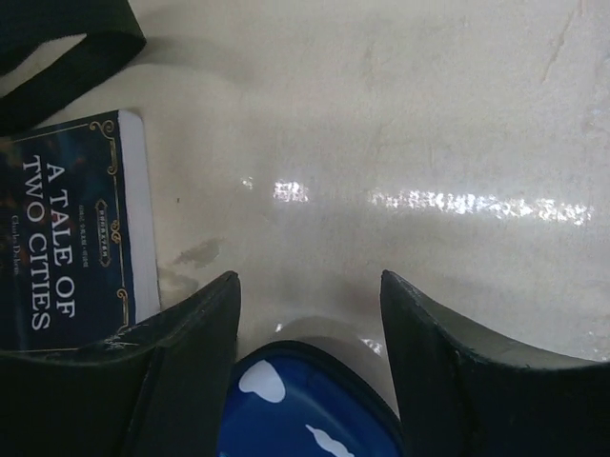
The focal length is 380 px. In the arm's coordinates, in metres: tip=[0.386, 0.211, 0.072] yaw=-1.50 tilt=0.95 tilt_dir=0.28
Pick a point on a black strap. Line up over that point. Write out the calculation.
Black strap: at (95, 55)
Going straight down, the gripper lands at: (338, 271)
Offset right in the image ≈ -0.148 m
Offset up in the image ≈ 0.130 m
Image right, in the arm's axes = (cos(yaw), sin(yaw)) = (cos(-1.50), sin(-1.50)) = (0.071, -0.997)
Image up, in the arm's axes = (-sin(yaw), cos(yaw)) = (0.997, 0.071)
Move = offset right × image right + offset up × image up = -0.148 × (0.071, -0.997) + 0.130 × (0.997, 0.071) = (0.119, 0.157) m
New position = tip + move = (0.386, 0.211) + (0.119, 0.157) = (0.505, 0.368) m
Length of the move = √(0.119² + 0.157²) = 0.197 m
Lined up already (within 0.02 m)? 0.197 ≥ 0.02, so no
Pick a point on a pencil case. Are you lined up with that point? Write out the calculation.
Pencil case: at (305, 414)
Going straight down, the gripper lands at: (338, 271)
Offset right in the image ≈ -0.009 m
Offset up in the image ≈ -0.064 m
Image right, in the arm's axes = (cos(yaw), sin(yaw)) = (cos(-1.50), sin(-1.50)) = (0.071, -0.997)
Image up, in the arm's axes = (-sin(yaw), cos(yaw)) = (0.997, 0.071)
Move = offset right × image right + offset up × image up = -0.009 × (0.071, -0.997) + (-0.064) × (0.997, 0.071) = (-0.064, 0.004) m
New position = tip + move = (0.386, 0.211) + (-0.064, 0.004) = (0.322, 0.215) m
Length of the move = √((-0.064)² + 0.004²) = 0.064 m
Lined up (within 0.02 m)? 0.064 ≥ 0.02, so no
